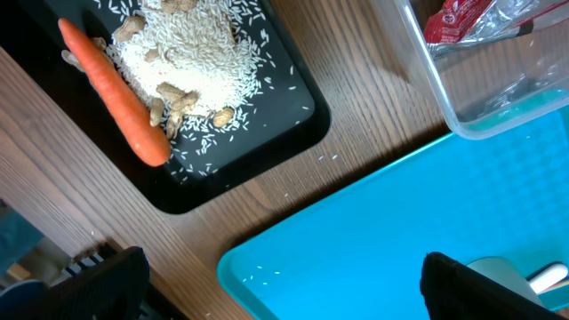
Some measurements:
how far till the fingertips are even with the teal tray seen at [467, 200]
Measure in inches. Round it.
8in more.

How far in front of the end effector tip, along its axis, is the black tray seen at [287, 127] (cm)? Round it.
It's 19cm.

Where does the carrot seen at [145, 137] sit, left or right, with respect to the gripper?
It's left for the carrot seen at [145, 137].

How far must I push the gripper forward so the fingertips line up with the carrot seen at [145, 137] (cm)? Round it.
17cm ahead.

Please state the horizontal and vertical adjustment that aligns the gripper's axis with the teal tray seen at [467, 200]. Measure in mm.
It's 198mm to the right and 104mm down.

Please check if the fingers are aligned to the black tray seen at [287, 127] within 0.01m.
Nope

